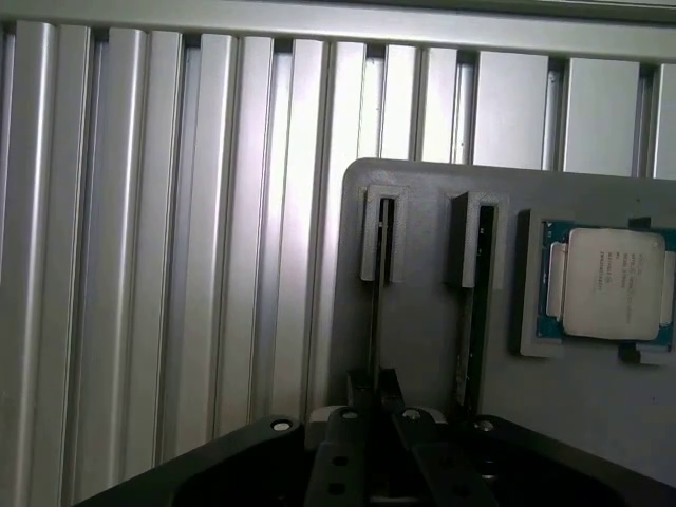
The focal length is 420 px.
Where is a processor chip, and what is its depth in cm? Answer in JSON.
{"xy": [614, 282], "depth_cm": 15.6}
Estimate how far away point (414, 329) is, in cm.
17.0
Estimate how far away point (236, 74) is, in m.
0.18
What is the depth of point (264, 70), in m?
0.18
